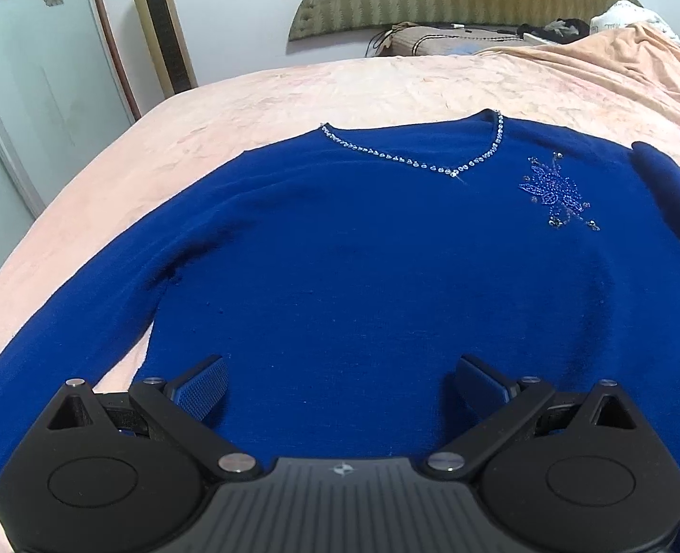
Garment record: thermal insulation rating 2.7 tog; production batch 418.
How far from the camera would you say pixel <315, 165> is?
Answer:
0.304m
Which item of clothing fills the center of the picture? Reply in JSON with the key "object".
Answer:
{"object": "blue long-sleeved top"}
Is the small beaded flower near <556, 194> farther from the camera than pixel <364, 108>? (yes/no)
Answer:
no
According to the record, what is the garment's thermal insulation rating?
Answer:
The garment's thermal insulation rating is 2.7 tog.
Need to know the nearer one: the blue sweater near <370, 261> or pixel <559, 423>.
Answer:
pixel <559, 423>
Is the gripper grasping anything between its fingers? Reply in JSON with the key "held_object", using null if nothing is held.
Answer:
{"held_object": null}
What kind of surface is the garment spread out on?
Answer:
A surface covered with pale peach fabric
